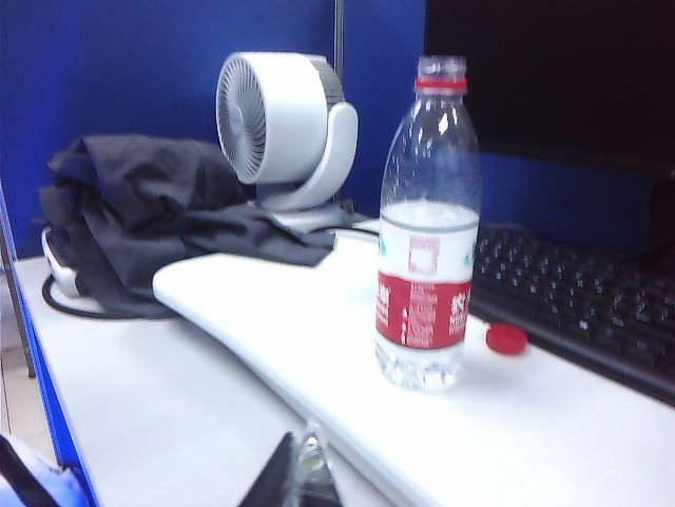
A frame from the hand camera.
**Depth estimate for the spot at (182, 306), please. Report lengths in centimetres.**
48.6 centimeters.

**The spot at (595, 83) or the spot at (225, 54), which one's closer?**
The spot at (595, 83).

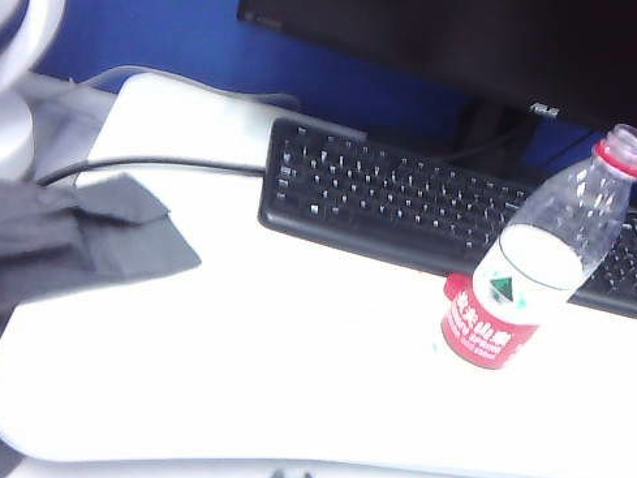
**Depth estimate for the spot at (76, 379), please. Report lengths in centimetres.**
36.4 centimeters.

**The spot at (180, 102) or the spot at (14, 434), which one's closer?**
The spot at (14, 434).

